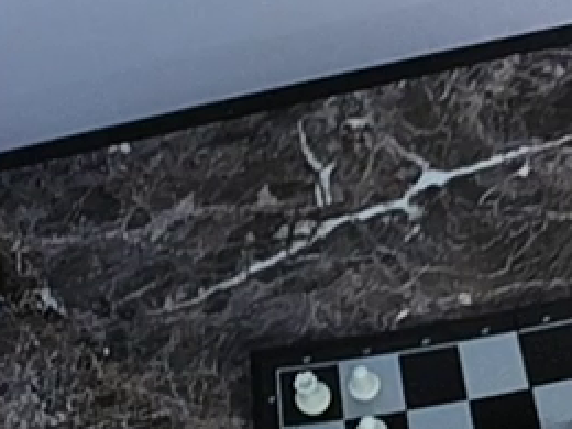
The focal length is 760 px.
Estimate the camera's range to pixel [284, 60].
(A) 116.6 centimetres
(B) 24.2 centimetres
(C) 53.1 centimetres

C

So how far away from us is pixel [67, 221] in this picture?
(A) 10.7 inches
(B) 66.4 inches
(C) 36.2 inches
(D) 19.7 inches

D

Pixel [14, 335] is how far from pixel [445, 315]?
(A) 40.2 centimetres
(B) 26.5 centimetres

B

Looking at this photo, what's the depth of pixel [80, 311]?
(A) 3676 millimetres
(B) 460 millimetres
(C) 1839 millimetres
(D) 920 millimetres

B

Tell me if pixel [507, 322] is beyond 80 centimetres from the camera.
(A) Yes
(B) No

B

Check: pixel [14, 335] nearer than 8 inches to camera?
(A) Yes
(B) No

B

